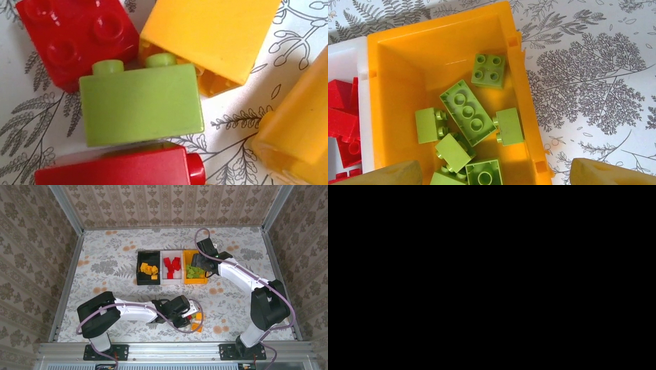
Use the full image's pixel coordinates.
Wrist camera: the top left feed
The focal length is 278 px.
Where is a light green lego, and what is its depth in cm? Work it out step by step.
Pixel: (140, 103)
Opposite edges: (82, 107), (198, 90)
Size in pixels = sqrt((198 - 82)^2 + (107 - 90)^2) = 117 px
True size ≈ 3.2 cm
Distance = focal length * true size / size in pixels = 278 * 3.2 / 117 = 7.6 cm
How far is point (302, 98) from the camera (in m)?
0.08
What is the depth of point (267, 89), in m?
0.10
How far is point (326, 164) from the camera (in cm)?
7.1
